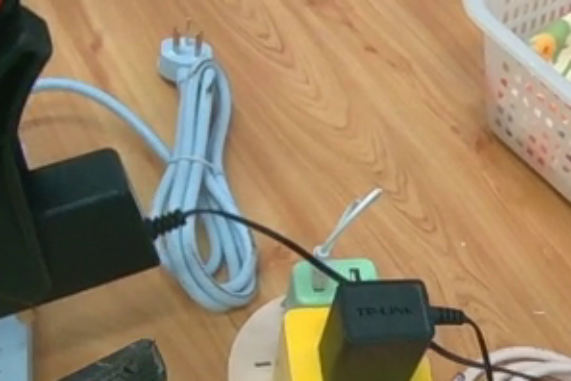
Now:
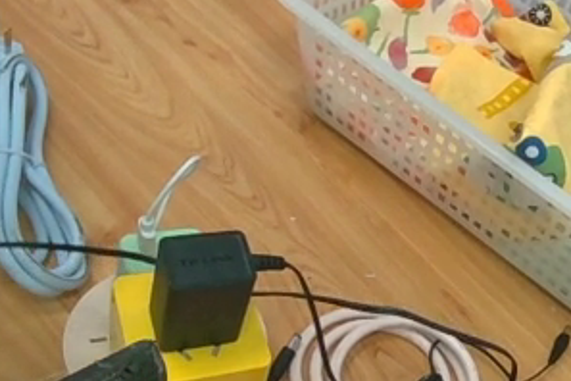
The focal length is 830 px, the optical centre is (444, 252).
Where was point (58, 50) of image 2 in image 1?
[244, 53]
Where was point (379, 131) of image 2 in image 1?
[561, 158]
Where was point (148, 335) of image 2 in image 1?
[316, 377]
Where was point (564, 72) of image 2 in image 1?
out of view
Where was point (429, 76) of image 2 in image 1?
out of view
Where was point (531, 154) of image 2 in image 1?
out of view
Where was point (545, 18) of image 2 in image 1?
out of view
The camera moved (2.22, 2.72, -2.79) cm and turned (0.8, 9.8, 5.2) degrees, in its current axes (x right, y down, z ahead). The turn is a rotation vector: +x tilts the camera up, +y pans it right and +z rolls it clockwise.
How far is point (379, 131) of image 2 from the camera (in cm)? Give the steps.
In image 1: (561, 158)
Lens distortion: small
Without the rotation = (561, 158) rotated by (-0.8, -9.8, -5.2) degrees = (410, 167)
Parallax in y = 167 - 131 = 36 px
Pixels from centre = 167 - 252 = -85 px
Depth = (focal length * move down - pixels from centre * move ahead) / parallax = (830 * 2.72 - (-85) * (-2.79)) / 36 = (2257.6 - 237.15) / 36 = 2020.45 / 36 = 56.1 cm
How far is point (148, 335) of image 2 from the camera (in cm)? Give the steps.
In image 1: (316, 377)
Lens distortion: small
Without the rotation = (316, 377) rotated by (-0.8, -9.8, -5.2) degrees = (178, 413)
Parallax in y = 413 - 335 = 78 px
Pixels from centre = 413 - 252 = 161 px
Depth = (focal length * move down - pixels from centre * move ahead) / parallax = (830 * 2.72 - 161 * (-2.79)) / 78 = (2257.6 - (-449.19)) / 78 = 2706.79 / 78 = 34.7 cm
